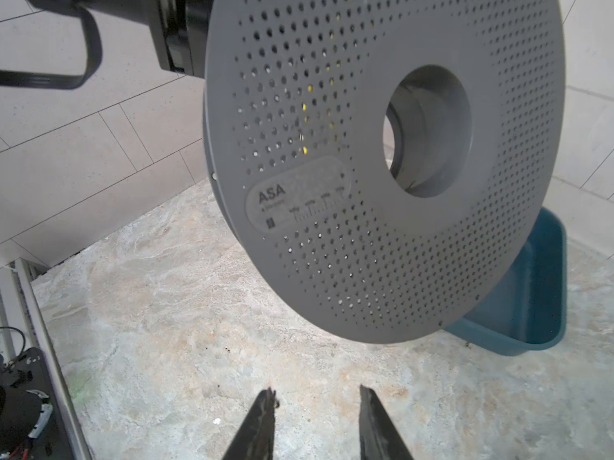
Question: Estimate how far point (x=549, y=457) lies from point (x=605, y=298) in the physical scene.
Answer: 9.8 inches

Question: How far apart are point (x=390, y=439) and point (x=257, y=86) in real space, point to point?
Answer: 4.2 inches

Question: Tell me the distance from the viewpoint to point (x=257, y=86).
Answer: 3.9 inches

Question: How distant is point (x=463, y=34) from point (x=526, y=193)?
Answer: 3.6 inches

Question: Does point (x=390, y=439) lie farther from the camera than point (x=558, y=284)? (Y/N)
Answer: N

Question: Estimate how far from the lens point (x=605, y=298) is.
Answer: 15.5 inches

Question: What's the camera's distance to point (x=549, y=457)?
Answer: 11.3 inches

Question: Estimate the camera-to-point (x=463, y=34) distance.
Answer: 4.9 inches

